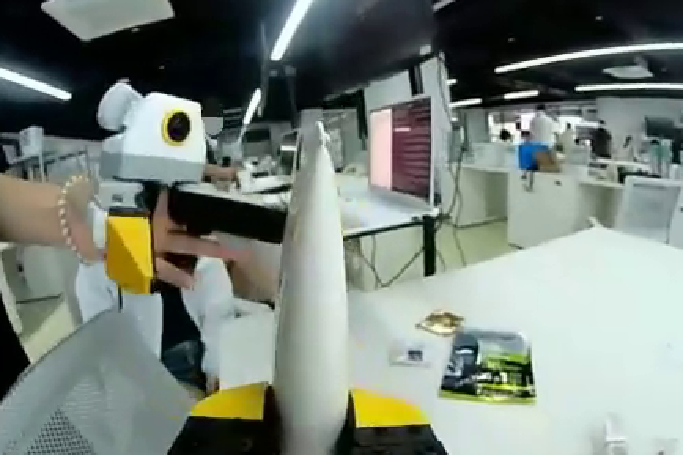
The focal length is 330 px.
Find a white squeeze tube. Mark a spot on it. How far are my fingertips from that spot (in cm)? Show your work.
Where the fingertips would meet: at (339, 371), depth ≈ 12.8 cm
White squeeze tube: at (312, 331), depth ≈ 9.1 cm
Ahead = object depth − fingertip depth = 9.1 − 12.8 = -3.7 cm
Right of the fingertips ≈ -1.1 cm
Down from the fingertips ≈ -2.9 cm
Straight-line distance = √(ahead² + right² + down²) = √((-3.7)² + (-1.1)² + (-2.9)²) = 4.8 cm
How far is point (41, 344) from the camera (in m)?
1.969
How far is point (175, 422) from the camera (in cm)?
27.5
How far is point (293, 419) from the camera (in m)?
0.085
